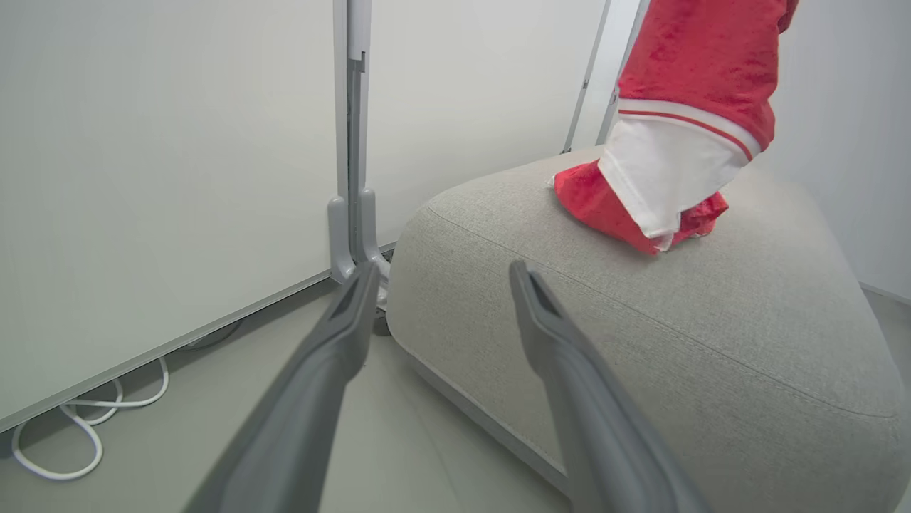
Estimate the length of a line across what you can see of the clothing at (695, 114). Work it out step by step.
Actual size ≈ 14.8 cm
Endpoints: (621, 73), (762, 151)
Size in pixels = sqrt((762 - 621)^2 + (151 - 73)^2) = 161 px
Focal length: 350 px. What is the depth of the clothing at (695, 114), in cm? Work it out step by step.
Distance from the camera = focal length * actual size / size in pixels = 350 * 14.8 / 161 = 32.2 cm
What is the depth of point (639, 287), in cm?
33.2
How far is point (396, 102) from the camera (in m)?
0.709
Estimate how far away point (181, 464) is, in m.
0.452
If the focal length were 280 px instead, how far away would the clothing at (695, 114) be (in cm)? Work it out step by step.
Distance from the camera = focal length * actual size / size in pixels = 280 * 14.8 / 161 = 25.7 cm
